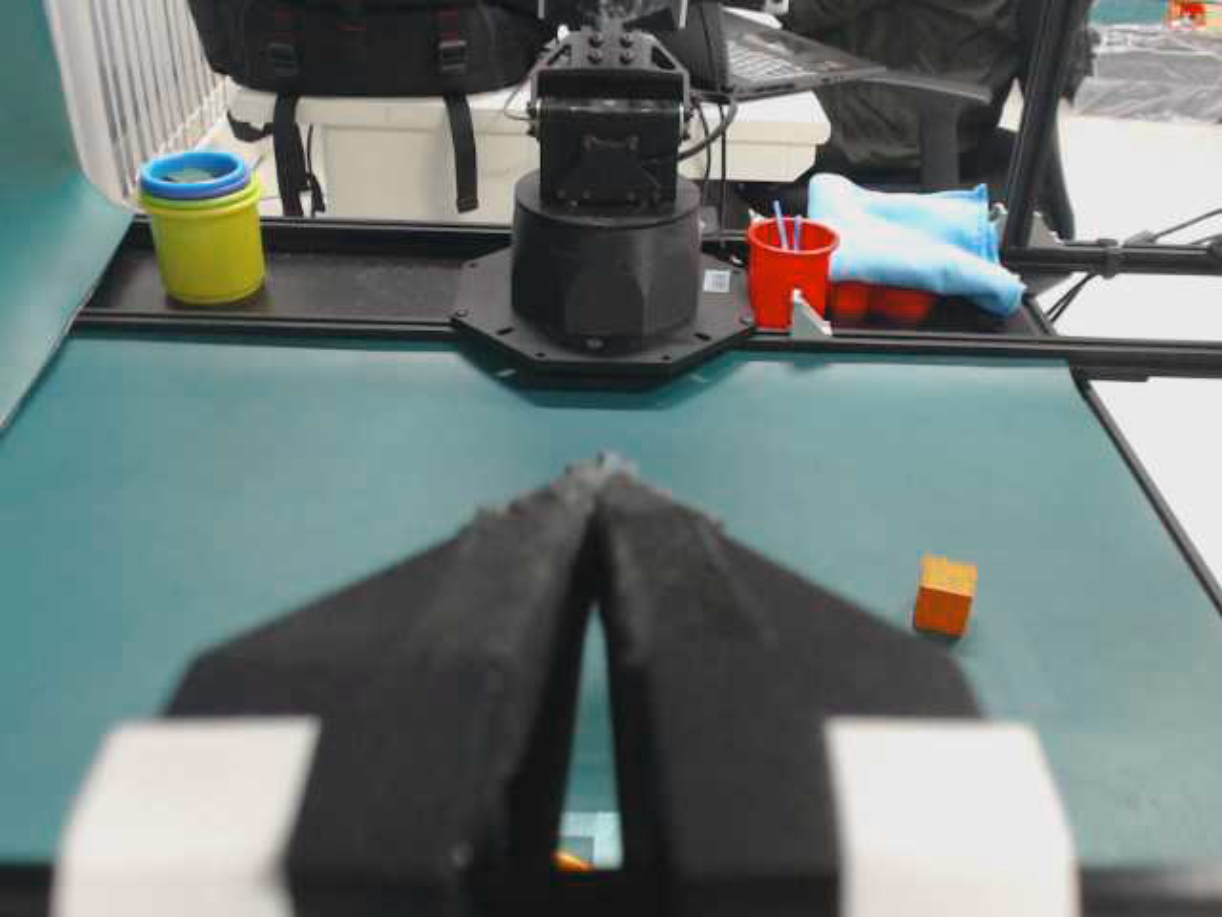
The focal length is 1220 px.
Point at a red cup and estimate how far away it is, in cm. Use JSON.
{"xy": [793, 268], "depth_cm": 81.6}
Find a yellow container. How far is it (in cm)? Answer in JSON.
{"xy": [203, 230], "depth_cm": 83.3}
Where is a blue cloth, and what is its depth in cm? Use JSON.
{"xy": [907, 241], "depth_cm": 88.0}
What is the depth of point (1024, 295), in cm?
89.9
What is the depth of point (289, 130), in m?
1.316
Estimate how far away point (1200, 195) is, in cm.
261.3
